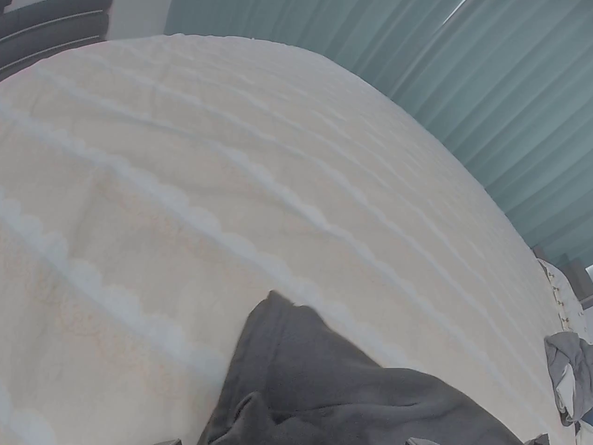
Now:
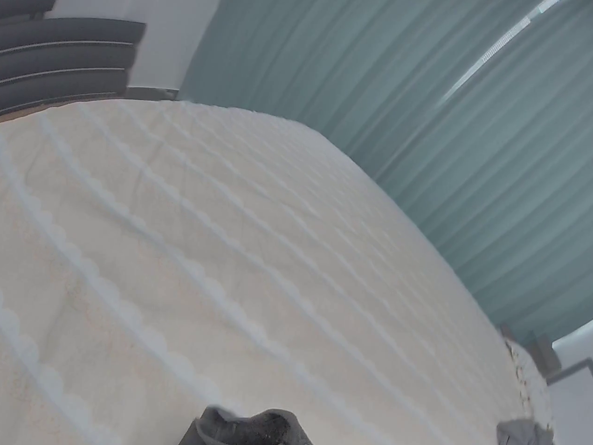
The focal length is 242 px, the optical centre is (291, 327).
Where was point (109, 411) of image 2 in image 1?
[163, 296]
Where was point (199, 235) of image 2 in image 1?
[232, 131]
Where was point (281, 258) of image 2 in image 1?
[321, 151]
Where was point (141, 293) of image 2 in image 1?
[183, 178]
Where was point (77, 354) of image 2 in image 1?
[116, 241]
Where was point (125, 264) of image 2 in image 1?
[158, 156]
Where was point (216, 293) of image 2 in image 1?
[263, 177]
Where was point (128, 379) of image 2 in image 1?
[181, 260]
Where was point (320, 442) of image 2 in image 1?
[399, 328]
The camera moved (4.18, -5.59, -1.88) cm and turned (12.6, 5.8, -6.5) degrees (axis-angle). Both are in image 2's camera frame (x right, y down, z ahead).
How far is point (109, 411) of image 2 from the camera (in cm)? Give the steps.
Same point in image 1: (163, 296)
Lens distortion: too large to triangulate
Depth: about 13.7 cm
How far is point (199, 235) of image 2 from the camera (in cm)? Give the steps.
Same point in image 1: (232, 131)
Lens distortion: too large to triangulate
Depth: about 25.5 cm
